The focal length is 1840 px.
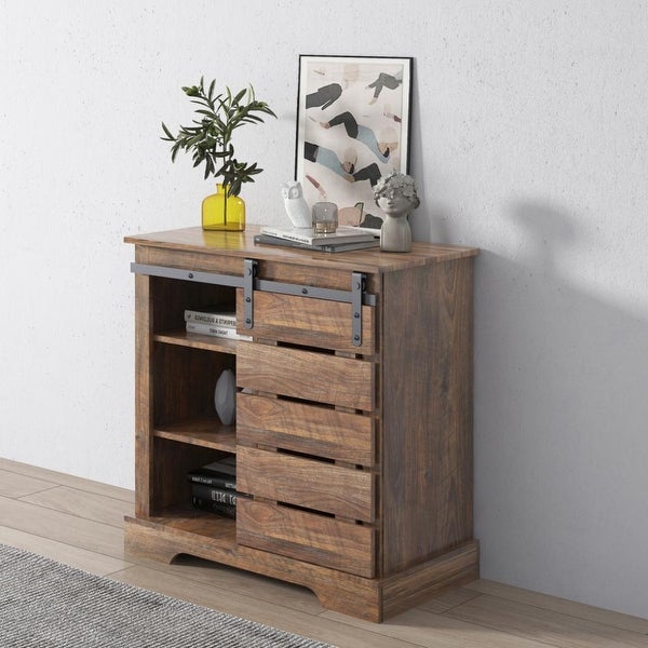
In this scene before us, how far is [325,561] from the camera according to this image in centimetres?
446

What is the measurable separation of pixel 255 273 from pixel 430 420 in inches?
22.0

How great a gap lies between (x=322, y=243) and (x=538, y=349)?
599 mm

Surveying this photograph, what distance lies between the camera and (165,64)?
17.9 feet

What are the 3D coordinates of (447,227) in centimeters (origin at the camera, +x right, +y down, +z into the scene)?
(32, -25, 472)

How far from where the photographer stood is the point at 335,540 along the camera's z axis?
442cm

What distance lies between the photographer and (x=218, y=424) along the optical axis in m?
5.07

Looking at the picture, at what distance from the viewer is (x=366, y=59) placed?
15.7 feet

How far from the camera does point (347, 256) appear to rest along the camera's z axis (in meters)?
4.39

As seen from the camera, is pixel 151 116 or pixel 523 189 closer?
pixel 523 189

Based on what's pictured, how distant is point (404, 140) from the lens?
4721 mm

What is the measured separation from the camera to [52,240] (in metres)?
6.04

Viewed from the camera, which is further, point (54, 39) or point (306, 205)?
point (54, 39)

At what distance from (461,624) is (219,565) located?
0.81 meters

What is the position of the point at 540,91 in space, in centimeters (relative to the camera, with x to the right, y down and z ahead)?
(52, -56, 440)

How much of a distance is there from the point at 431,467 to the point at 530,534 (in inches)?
13.6

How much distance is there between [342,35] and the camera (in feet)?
16.0

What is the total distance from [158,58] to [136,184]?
41cm

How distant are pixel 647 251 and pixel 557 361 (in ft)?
1.33

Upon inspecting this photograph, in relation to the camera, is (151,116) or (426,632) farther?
(151,116)

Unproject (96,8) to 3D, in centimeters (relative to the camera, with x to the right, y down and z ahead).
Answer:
(-70, -97, 566)
